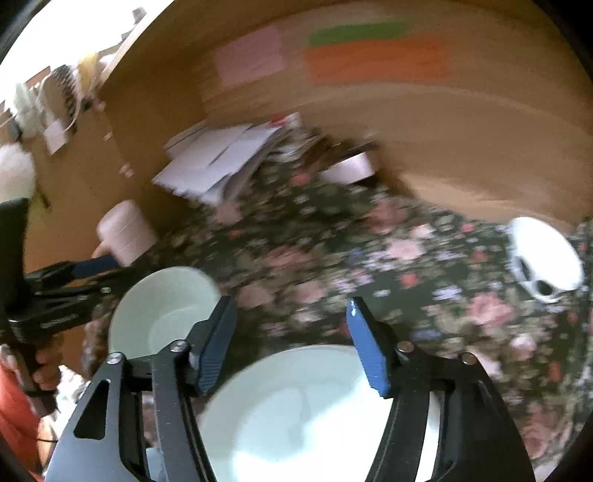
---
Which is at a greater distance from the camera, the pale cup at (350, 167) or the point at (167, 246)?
The point at (167, 246)

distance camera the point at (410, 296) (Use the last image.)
About 0.225 metres

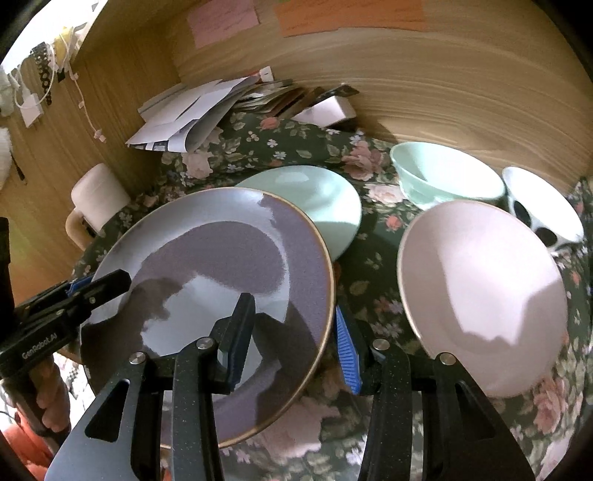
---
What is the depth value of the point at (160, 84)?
About 0.321 metres

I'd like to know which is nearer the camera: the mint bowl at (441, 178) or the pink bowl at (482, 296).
The pink bowl

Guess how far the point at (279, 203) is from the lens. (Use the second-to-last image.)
About 0.306 metres

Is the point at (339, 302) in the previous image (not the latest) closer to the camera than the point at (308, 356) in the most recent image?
No

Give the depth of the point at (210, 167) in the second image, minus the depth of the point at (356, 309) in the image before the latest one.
0.199 metres

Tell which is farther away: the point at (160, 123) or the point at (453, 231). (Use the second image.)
The point at (160, 123)

